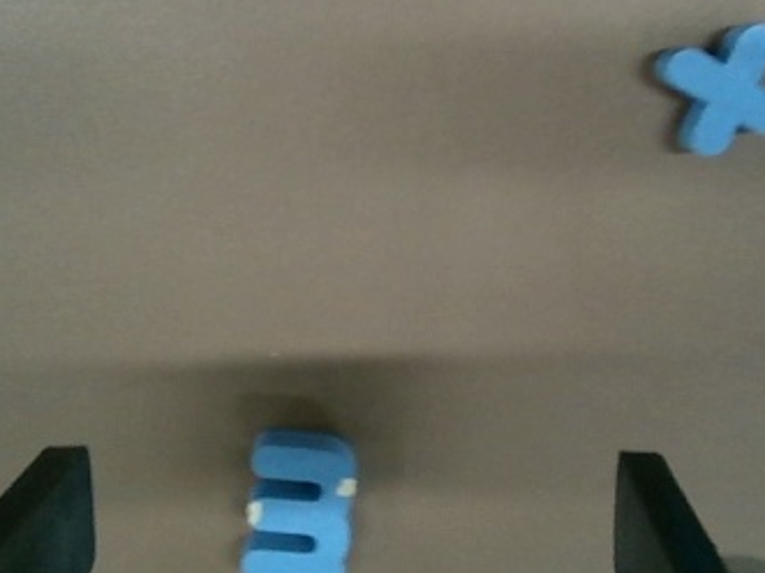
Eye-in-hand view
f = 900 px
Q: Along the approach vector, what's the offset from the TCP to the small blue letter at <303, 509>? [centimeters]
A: 4.1
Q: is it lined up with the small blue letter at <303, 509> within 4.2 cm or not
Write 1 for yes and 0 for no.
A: 1
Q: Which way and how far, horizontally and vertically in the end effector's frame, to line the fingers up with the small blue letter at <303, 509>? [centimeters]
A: left: 1.4, down: 2.1
